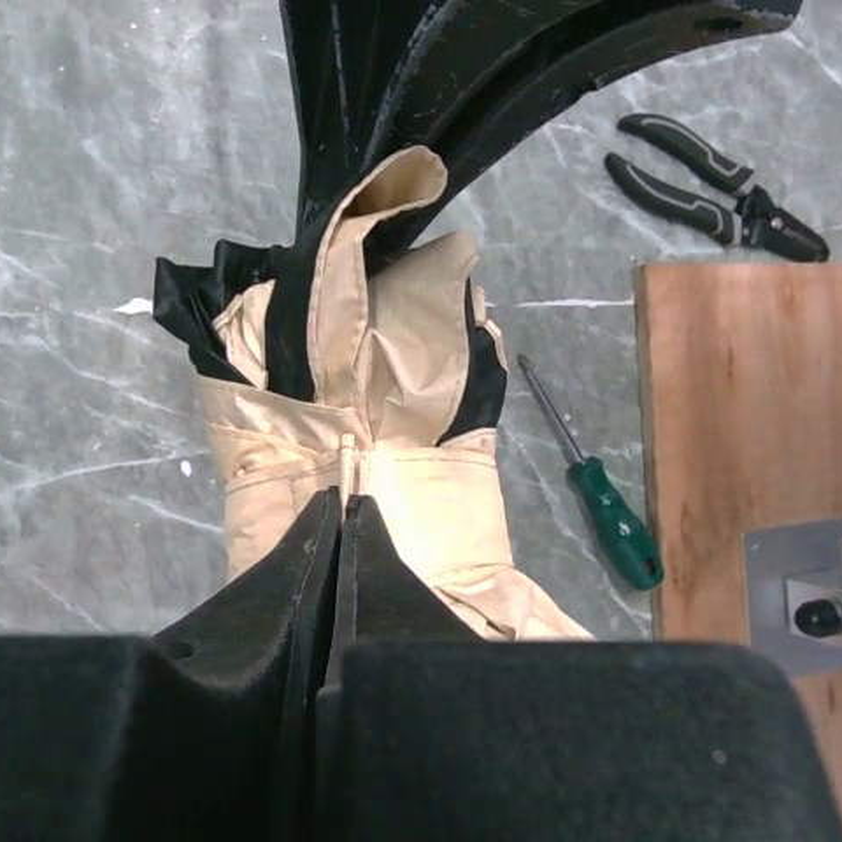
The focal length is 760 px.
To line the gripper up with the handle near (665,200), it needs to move 7.5in to the right.
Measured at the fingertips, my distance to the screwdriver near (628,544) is 13.6in.
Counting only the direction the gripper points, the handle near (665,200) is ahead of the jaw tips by 13.0in.
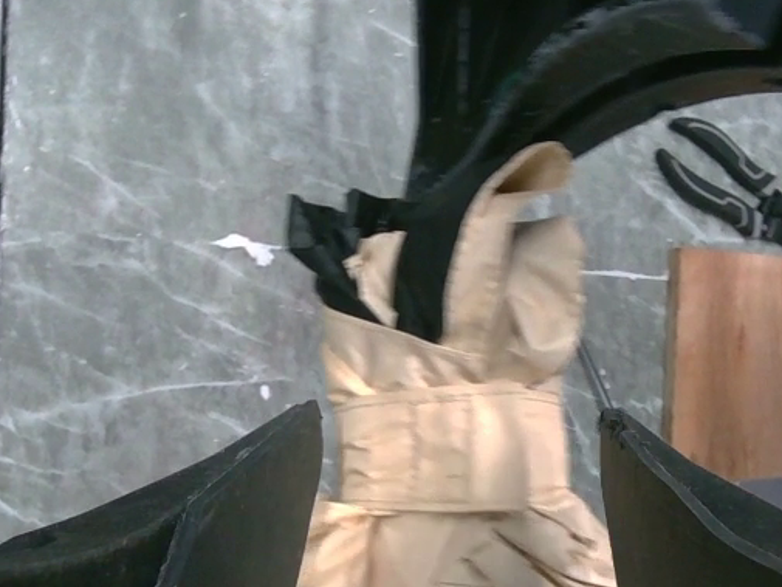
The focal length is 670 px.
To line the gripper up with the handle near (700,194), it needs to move 6.5in to the right.
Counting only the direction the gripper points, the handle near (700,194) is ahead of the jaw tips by 12.5in.
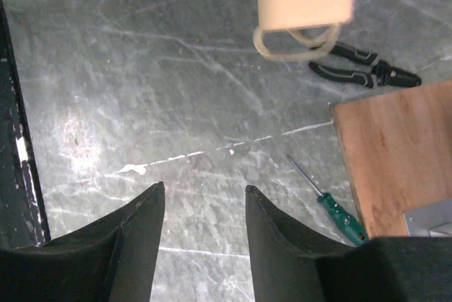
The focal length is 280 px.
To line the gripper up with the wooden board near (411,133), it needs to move 11.6in to the right.
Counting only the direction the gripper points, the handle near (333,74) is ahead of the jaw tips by 10.7in.
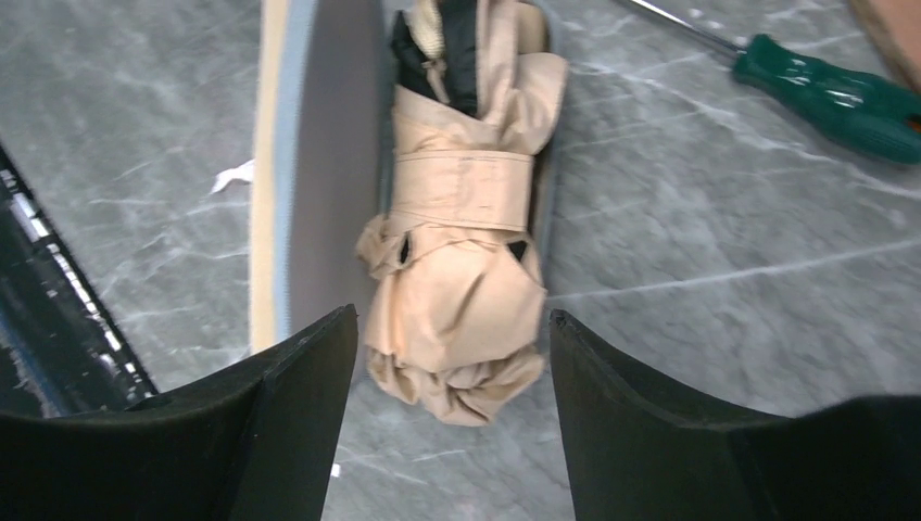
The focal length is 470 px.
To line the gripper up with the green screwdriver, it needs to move 6.5in to the right.
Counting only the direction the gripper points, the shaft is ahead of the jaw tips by 5.2in.
